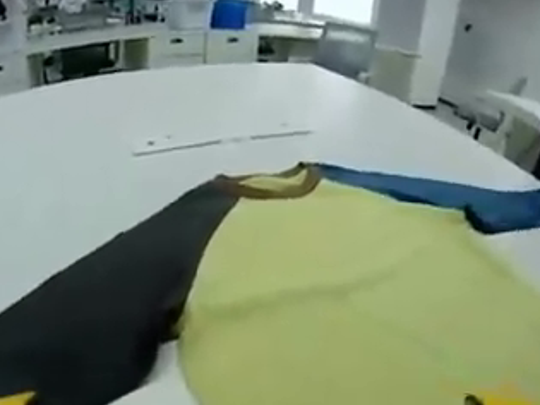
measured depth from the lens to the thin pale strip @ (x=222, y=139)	547 mm
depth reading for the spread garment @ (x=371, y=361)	234 mm
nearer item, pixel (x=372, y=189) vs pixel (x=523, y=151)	Pixel (x=372, y=189)
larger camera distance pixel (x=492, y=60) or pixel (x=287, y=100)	Pixel (x=492, y=60)
